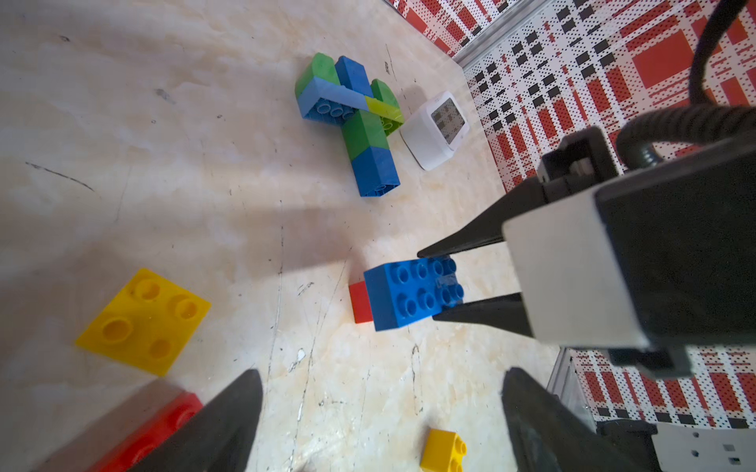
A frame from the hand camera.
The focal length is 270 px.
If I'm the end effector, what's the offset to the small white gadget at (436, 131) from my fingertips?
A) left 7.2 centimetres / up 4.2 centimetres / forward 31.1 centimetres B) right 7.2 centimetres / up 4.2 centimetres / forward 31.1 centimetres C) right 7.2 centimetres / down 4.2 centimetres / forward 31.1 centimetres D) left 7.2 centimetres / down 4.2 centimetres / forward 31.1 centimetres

B) right 7.2 centimetres / up 4.2 centimetres / forward 31.1 centimetres

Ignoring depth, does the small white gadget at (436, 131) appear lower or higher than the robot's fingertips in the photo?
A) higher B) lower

A) higher

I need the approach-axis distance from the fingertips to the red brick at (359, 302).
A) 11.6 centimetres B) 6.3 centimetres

A) 11.6 centimetres

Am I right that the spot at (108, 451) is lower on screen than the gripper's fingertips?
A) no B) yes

B) yes

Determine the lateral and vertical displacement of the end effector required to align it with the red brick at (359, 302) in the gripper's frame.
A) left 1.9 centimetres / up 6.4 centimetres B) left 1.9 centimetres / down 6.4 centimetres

B) left 1.9 centimetres / down 6.4 centimetres

